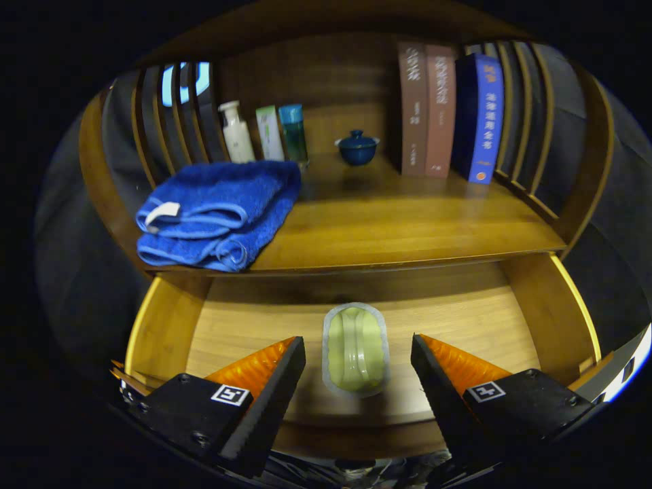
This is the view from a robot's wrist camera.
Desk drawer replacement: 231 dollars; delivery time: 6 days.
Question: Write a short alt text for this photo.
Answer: A robot gripper reaches toward an open wooden drawer below a surface holding a blue towel, toiletries and books.

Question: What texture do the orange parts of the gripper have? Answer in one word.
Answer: Ridged

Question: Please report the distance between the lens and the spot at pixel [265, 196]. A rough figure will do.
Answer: The depth is 21 cm.

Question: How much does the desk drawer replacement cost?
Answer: The desk drawer replacement costs 231 dollars.

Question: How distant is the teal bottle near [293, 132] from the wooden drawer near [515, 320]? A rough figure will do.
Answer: Approximately 46 cm.

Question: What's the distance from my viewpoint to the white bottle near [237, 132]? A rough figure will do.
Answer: Somewhere near 31 cm.

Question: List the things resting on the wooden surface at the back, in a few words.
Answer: Towel, bottles, tube, lidded pot, books

